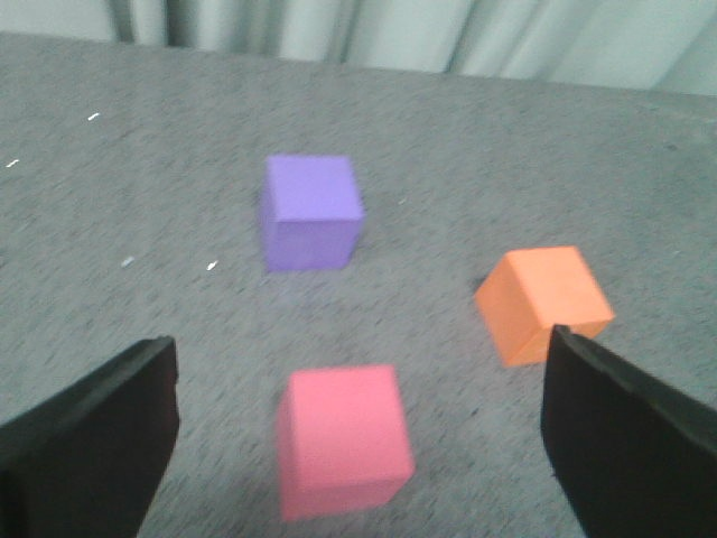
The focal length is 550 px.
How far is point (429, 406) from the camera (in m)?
0.369
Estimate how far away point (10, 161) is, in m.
0.416
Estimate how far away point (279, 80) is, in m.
0.557
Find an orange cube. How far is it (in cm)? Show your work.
Pixel: (536, 290)
Edges: (487, 324), (592, 274)
Size in the image = √((592 - 487)² + (324 - 274)²) = 116 px
Physical size ≈ 8.2 cm
Distance from the camera = focal length · physical size / size in the image = 550 · 8.2 / 116 = 38.9 cm
